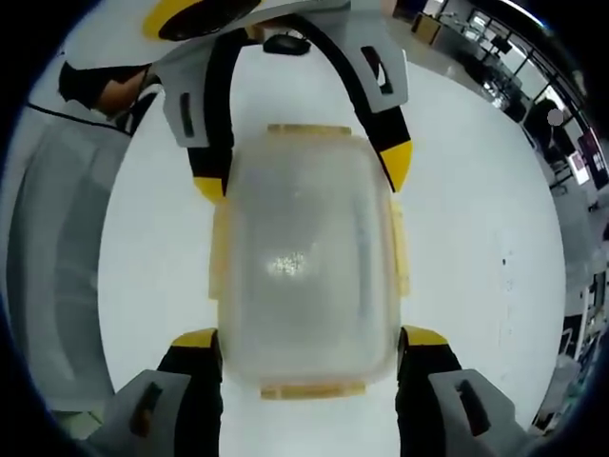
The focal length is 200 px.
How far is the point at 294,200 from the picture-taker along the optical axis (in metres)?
0.152

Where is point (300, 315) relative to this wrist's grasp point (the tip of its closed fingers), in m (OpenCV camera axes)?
(-0.016, 0.001, 0.001)

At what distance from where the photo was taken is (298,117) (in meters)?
0.229

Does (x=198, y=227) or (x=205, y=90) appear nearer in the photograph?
(x=205, y=90)

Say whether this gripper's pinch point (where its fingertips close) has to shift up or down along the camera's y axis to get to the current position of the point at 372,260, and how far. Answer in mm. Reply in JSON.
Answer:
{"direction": "up", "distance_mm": 35}

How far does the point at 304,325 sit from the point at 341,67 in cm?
15.3

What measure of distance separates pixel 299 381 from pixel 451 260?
0.206 m

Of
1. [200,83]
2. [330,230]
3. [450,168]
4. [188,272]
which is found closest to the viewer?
[200,83]

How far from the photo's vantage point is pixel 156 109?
0.760 feet

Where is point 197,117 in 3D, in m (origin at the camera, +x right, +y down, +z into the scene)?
(-0.056, -0.059, 0.080)

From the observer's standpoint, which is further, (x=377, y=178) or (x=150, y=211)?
(x=150, y=211)

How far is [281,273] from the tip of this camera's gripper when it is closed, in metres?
0.041

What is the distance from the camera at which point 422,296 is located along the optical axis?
180 millimetres

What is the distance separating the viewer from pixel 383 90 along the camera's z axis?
0.076m

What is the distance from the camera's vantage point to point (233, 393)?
0.139 metres

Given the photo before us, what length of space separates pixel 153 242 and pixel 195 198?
7.0cm

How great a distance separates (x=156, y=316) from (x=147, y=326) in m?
0.021

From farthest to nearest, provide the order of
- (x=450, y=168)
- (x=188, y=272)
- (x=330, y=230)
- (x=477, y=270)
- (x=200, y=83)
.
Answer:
(x=450, y=168)
(x=477, y=270)
(x=188, y=272)
(x=330, y=230)
(x=200, y=83)

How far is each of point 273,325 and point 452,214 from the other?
0.241m

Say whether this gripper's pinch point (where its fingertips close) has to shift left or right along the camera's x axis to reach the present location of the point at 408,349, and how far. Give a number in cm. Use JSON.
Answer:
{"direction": "right", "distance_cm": 3.6}

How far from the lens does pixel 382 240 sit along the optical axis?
147 mm

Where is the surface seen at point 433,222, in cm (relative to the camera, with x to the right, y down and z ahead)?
(14.9, -1.3, 20.3)

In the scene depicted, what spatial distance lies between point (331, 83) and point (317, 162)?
212 mm

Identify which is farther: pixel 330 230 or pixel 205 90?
pixel 330 230

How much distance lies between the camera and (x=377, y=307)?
0.433ft

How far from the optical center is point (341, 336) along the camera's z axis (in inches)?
4.91

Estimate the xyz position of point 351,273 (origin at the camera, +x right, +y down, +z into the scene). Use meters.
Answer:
(0.032, 0.029, 0.139)
